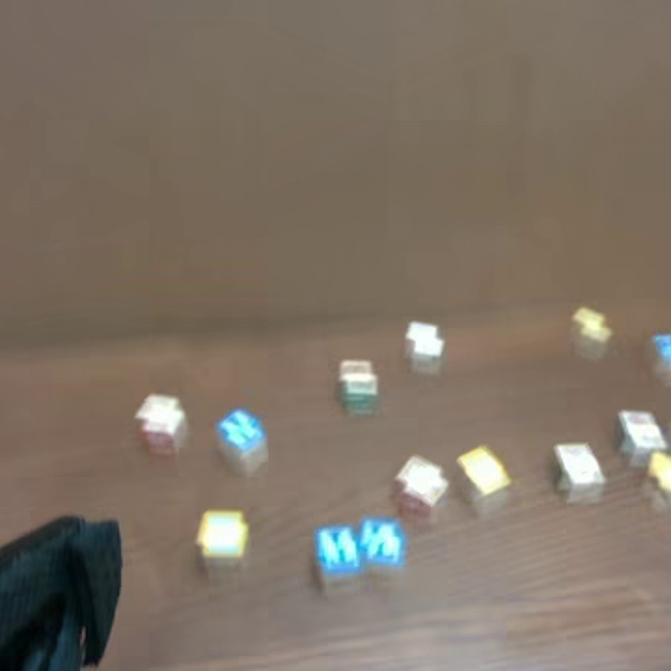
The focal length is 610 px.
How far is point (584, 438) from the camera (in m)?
0.606
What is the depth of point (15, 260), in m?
0.627
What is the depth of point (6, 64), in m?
0.516
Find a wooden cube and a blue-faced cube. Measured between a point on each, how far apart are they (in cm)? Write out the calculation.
Wooden cube: at (161, 420), depth ≈ 55.3 cm
Blue-faced cube: at (241, 427), depth ≈ 56.3 cm
Offset across the image ≈ 7.2 cm
Depth offset = 56.3 - 55.3 = 1.0 cm
Straight-line distance = √(offset across the image² + depth offset²) = √(7.2² + 1.0²) = 7.3 cm
